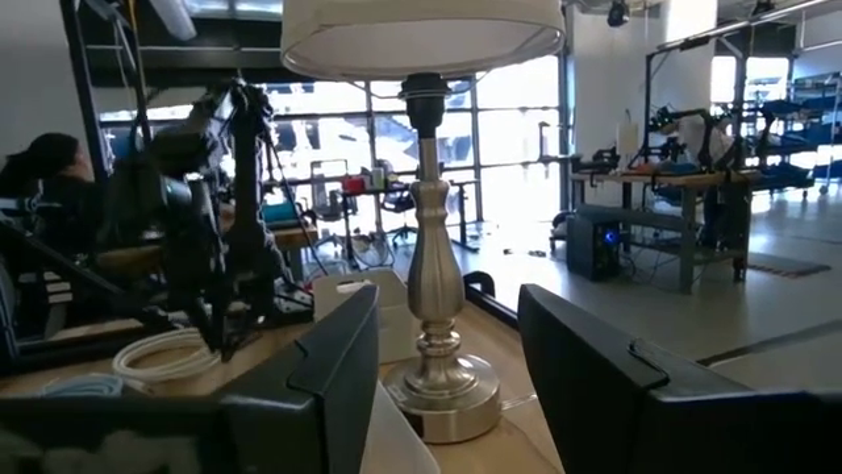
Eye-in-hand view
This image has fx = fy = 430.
how far forward along the gripper's axis is the lamp at (413, 41) relative to the finger tips
(Unit: centimeters)
Answer: 35.6 cm.
the move, not forward, that aims the claw at the lamp at (413, 41) in centimeters?
Answer: Left 1.5 cm; up 8.5 cm.
